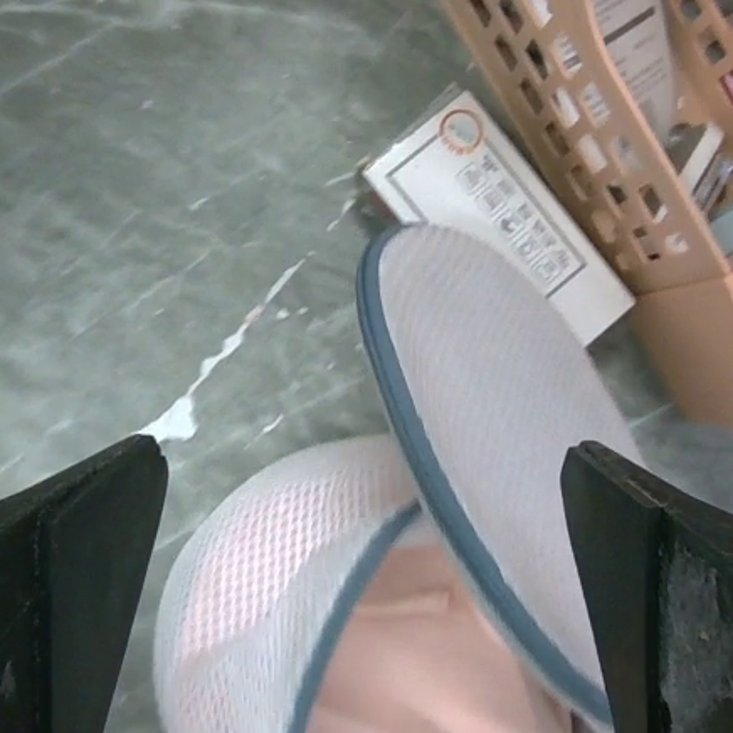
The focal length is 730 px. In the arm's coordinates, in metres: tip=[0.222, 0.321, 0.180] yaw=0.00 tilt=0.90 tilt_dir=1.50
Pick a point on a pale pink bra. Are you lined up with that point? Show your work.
Pale pink bra: pixel (454, 674)
Where the gripper would land if it went straight down: (346, 420)
Gap right in the image ≈ 0.034 m
Gap up in the image ≈ -0.081 m
Image right, in the arm's axes = (cos(yaw), sin(yaw)) = (cos(0.00), sin(0.00)) = (1.000, 0.000)
Image up, in the arm's axes = (-sin(yaw), cos(yaw)) = (0.000, 1.000)
Move = gap right × image right + gap up × image up = 0.034 × (1.000, 0.000) + (-0.081) × (0.000, 1.000) = (0.034, -0.081) m
Goal = tip + move = (0.222, 0.321) + (0.034, -0.081) = (0.256, 0.240) m
Length of the move = √(0.034² + (-0.081)²) = 0.088 m
Lined up (within 0.02 m)? 0.088 ≥ 0.02, so no
